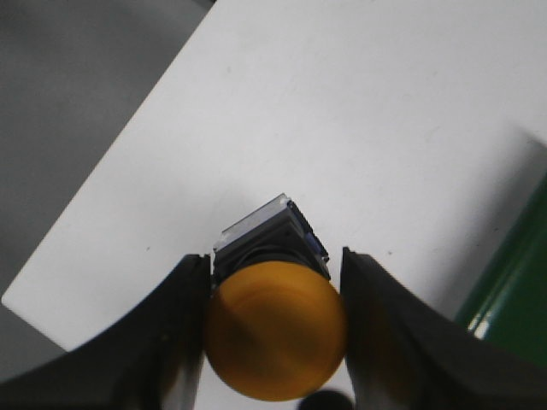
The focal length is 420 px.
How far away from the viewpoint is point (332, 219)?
0.963ft

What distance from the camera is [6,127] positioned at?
108.7 centimetres

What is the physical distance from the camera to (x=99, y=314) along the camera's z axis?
286 millimetres

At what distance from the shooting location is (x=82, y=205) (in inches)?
11.45

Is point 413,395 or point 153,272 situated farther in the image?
point 153,272

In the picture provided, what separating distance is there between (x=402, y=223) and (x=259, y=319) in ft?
0.700

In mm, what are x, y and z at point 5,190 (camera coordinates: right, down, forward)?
(-683, 12, 1075)

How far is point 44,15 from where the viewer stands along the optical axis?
110.8cm

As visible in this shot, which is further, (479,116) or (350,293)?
(479,116)

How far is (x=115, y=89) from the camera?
1098 mm

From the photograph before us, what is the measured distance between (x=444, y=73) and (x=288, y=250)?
229 mm

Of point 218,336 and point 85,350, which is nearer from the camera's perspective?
point 85,350

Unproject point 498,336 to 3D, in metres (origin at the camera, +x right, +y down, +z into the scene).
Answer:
(0.116, 0.078, 0.219)

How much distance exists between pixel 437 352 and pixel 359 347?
0.037 m

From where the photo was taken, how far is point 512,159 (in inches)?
11.71

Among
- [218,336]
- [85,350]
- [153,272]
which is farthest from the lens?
[153,272]

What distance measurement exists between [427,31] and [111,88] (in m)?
0.968

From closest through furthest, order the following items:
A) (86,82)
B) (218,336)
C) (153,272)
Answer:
(218,336) < (153,272) < (86,82)

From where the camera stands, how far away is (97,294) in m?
0.287

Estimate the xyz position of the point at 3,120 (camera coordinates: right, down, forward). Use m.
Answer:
(-0.696, -0.170, 1.088)

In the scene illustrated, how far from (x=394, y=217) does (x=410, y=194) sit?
2.0cm

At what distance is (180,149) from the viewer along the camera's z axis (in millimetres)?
294

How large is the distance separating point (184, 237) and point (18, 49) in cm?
108.4
